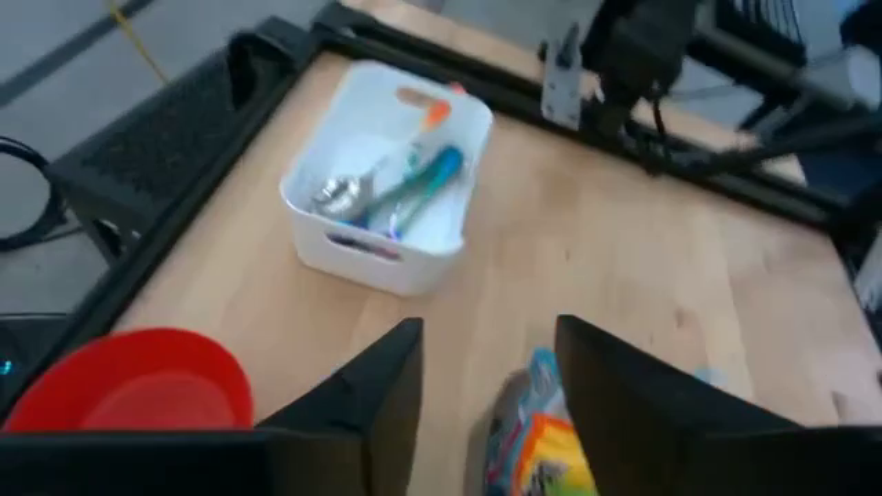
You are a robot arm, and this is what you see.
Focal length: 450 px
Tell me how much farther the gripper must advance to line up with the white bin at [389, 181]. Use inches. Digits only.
13.2
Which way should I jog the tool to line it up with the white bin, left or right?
left
